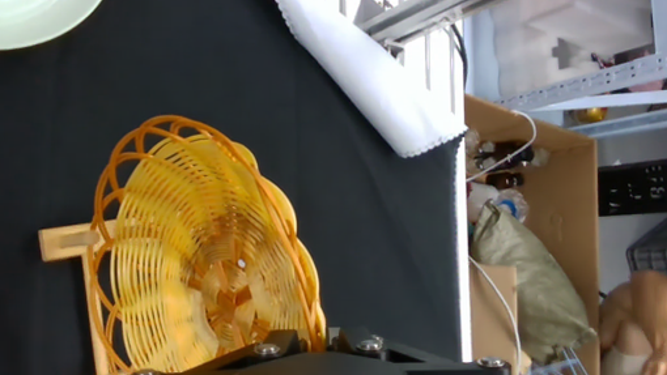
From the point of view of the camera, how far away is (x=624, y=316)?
162.0 centimetres

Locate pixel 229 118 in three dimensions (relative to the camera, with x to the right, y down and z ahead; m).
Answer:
(-0.092, -0.061, 0.521)

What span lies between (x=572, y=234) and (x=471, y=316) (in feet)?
2.18

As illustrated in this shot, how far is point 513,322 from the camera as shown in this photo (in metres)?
1.29

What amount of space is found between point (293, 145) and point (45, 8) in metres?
0.23

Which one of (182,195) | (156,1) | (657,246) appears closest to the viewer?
(182,195)

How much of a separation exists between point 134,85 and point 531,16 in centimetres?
146.4

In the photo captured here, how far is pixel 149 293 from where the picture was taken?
25.0cm

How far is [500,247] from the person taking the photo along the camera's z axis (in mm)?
1682

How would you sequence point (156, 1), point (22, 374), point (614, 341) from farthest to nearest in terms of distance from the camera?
point (614, 341) → point (156, 1) → point (22, 374)

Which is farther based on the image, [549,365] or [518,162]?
[518,162]

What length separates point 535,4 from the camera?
166.8 centimetres

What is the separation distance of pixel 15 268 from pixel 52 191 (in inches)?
2.36

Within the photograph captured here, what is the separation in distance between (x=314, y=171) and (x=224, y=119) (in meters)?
0.10

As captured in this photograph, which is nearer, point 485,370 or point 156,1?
point 485,370

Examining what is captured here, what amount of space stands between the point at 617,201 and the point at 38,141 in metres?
2.04

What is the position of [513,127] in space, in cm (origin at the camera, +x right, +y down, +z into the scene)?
(52.3, -17.5, 173.1)

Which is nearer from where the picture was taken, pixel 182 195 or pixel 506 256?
pixel 182 195

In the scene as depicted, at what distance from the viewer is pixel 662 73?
1325 millimetres

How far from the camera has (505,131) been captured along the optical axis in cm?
178.8

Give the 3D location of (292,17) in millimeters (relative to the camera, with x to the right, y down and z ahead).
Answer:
(-38, -157, 545)

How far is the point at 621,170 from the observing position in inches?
82.10

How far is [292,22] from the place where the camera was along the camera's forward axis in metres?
0.55
